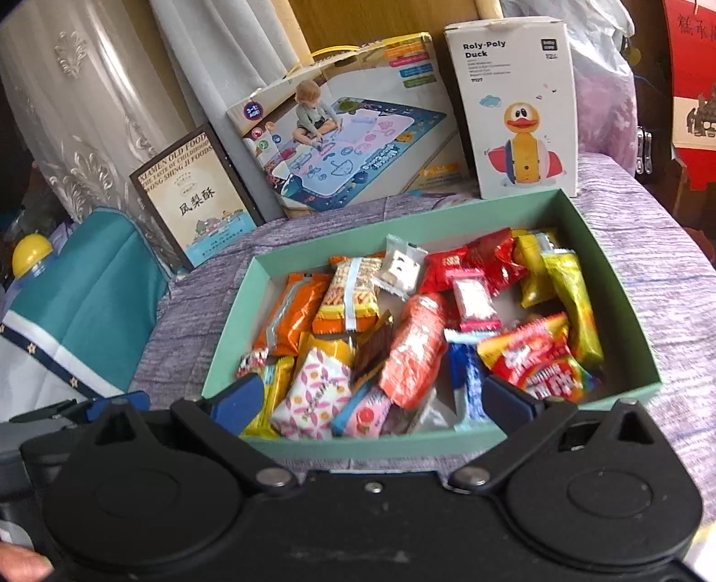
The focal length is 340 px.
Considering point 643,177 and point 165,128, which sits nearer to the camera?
point 165,128

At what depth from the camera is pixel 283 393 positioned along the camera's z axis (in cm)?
31.7

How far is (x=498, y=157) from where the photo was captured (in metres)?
0.378

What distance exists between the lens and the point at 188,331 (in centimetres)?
47.2

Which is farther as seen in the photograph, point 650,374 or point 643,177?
point 643,177

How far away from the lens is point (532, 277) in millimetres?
285

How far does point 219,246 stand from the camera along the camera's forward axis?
0.579 meters

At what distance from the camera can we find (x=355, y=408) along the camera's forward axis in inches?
10.12

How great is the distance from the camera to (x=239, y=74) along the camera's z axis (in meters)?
0.417

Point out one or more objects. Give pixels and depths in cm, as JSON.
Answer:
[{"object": "red candy bag", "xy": [535, 355], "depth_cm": 22.8}, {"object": "red-orange packet", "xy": [413, 346], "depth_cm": 27.9}, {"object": "box", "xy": [232, 314], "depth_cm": 36.0}]

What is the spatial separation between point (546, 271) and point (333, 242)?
0.237 metres

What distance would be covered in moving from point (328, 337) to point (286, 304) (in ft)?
0.273

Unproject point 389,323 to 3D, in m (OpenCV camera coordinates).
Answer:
(0.028, 0.029, 0.300)

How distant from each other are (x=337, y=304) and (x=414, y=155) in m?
0.273

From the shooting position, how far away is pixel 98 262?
46.0cm

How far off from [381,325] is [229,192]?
0.400 meters

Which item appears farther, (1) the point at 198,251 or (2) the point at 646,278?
(1) the point at 198,251

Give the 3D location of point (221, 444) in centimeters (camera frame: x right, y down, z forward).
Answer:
(-3.0, 3.4, 6.5)
